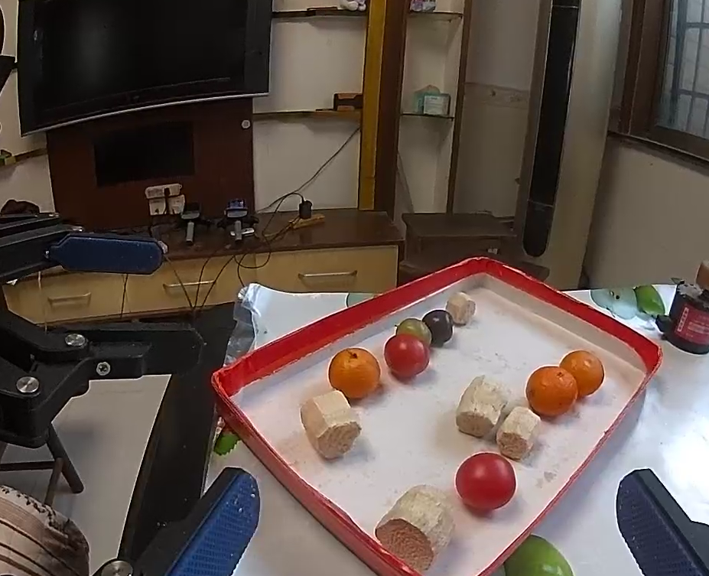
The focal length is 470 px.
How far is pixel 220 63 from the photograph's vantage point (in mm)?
1815

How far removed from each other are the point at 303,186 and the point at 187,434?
2.04 m

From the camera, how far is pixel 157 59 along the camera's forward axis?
5.781ft

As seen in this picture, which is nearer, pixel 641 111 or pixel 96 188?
pixel 641 111

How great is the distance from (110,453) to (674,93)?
106.75 inches

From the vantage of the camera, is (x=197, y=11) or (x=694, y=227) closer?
(x=694, y=227)

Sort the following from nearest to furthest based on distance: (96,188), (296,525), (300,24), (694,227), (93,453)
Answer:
(296,525) < (93,453) < (694,227) < (300,24) < (96,188)

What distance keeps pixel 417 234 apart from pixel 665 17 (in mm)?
1627

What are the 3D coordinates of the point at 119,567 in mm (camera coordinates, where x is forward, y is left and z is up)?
(70, 48, -50)

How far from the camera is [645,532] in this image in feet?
0.26

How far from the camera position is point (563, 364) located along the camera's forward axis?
1.058 feet

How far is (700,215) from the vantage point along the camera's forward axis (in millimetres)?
1431

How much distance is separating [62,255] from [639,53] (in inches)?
90.32

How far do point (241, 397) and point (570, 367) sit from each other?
23.6cm

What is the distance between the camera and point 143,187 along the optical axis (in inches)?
81.82

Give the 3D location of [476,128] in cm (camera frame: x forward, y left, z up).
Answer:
(217.5, -57.4, 80.0)

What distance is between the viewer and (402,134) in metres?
2.12

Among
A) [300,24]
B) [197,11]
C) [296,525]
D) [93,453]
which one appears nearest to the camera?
[296,525]

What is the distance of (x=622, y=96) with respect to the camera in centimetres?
182.0

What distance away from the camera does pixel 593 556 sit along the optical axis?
19.9 centimetres

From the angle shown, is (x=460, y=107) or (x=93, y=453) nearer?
(x=93, y=453)

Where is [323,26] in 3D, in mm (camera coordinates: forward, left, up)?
(1904, 186, 1186)

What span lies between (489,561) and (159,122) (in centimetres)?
220.5
